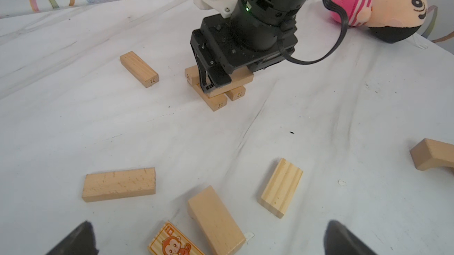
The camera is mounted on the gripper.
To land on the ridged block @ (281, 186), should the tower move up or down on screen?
down

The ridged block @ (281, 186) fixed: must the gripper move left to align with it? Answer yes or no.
no

